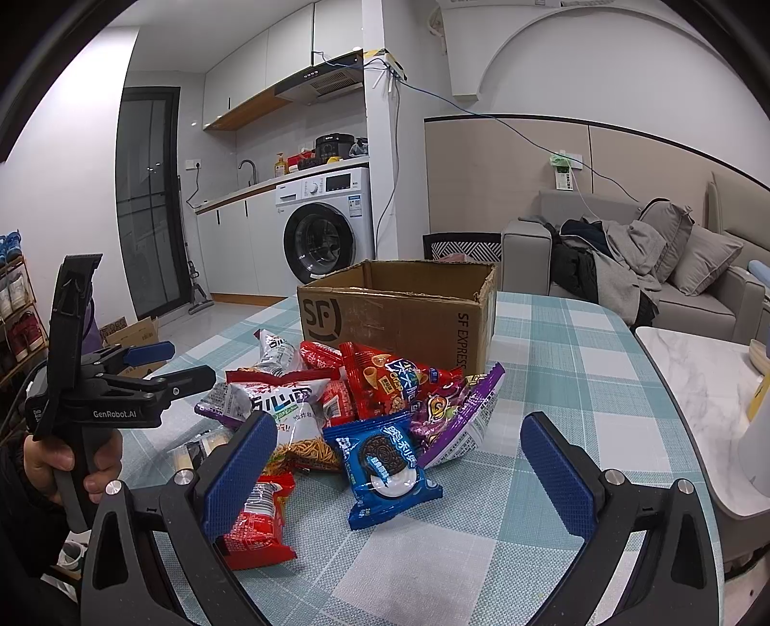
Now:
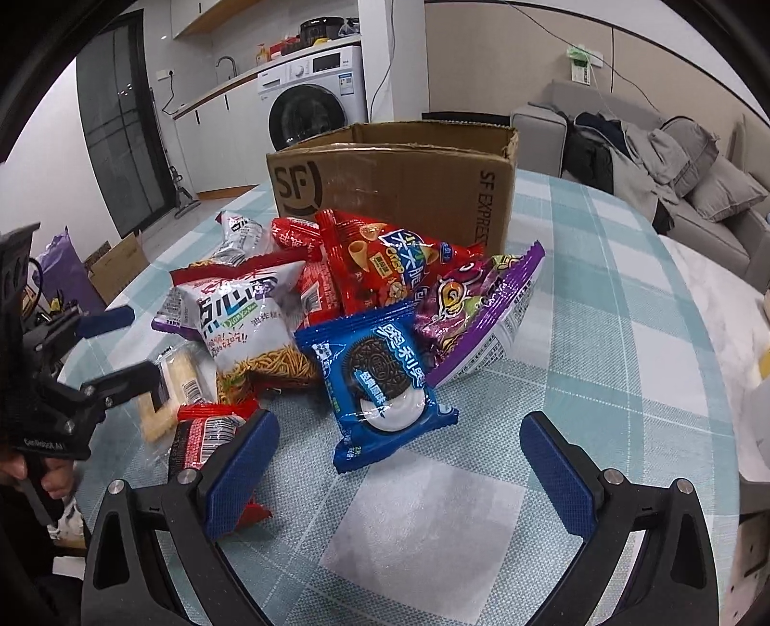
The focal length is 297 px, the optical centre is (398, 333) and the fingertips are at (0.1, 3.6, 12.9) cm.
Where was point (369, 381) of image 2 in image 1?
[377, 463]
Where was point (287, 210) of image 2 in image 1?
[311, 335]
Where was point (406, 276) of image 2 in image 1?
[405, 393]
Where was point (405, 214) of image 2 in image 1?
[404, 344]
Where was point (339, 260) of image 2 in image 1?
[356, 380]
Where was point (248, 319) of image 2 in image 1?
[291, 416]
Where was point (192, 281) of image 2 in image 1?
[243, 382]
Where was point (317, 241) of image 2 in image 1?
[337, 364]
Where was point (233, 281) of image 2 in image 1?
[278, 387]
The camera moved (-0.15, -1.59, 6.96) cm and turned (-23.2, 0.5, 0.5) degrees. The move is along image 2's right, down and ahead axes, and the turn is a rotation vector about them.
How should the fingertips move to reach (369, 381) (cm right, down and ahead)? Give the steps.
In image 1: (377, 463)
Lens distortion: too large to triangulate
Estimated depth ≈ 13.4 cm
Right of the camera = (x - centre x) * depth / focal length = (369 - 398) * 13.4 / 297 = -1.3 cm
Down from the camera = (y - centre y) * depth / focal length = (381 - 333) * 13.4 / 297 = 2.2 cm
From the fingertips = (right, down, depth) - fingertips = (-1.3, 2.2, 13.4) - (0.1, 3.6, 12.9) = (-1.4, -1.4, 0.5) cm
Is that point where the fingertips would close? maybe
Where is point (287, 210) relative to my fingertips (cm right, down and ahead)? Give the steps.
In image 1: (311, 335)
Lens distortion: too large to triangulate
Estimated depth ≈ 26.2 cm
Right of the camera ≈ -11.1 cm
Down from the camera ≈ -12.2 cm
From the fingertips = (right, down, depth) - fingertips = (-11.1, -12.2, 26.2) - (0.1, 3.6, 12.9) = (-11.2, -15.8, 13.3) cm
Is that point where the fingertips would close? no
